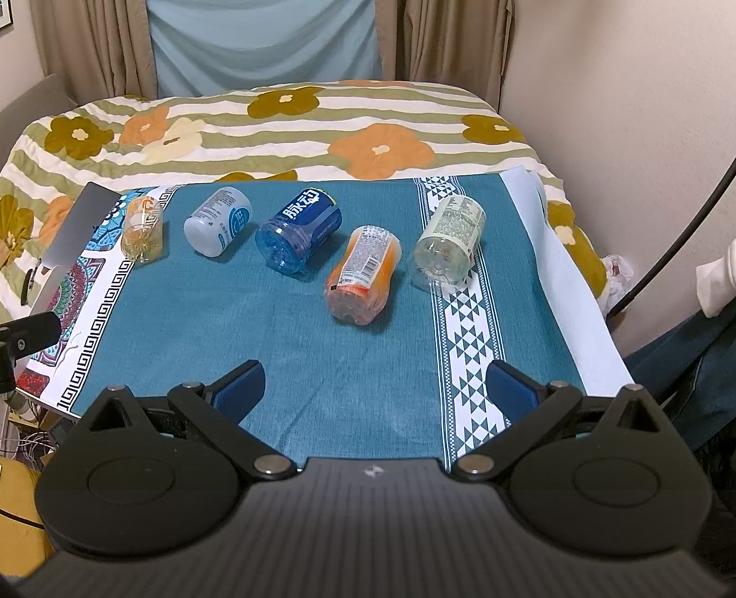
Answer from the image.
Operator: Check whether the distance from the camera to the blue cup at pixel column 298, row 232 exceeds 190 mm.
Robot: Yes
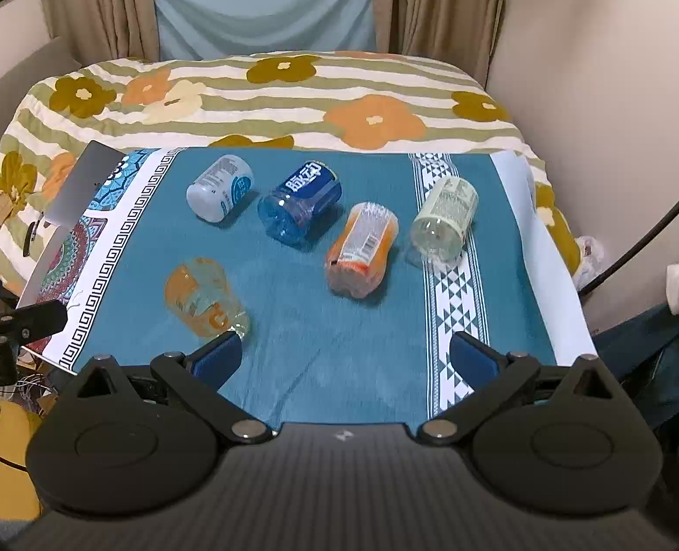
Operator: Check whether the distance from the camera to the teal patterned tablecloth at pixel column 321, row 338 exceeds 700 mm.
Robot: No
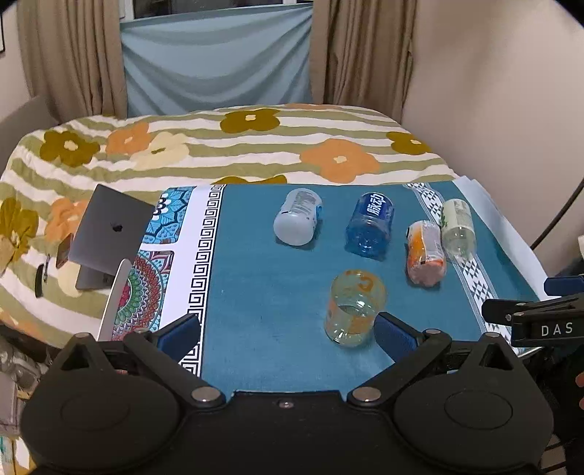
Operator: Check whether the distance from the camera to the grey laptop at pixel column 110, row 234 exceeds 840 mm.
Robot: No
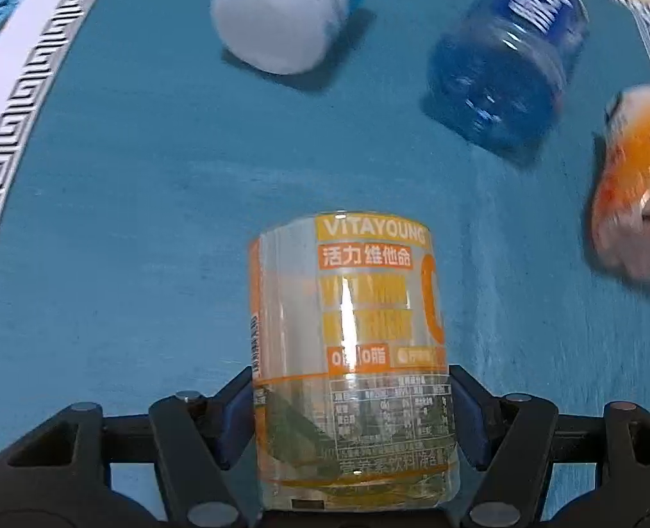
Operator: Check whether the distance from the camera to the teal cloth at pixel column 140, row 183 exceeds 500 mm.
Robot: No
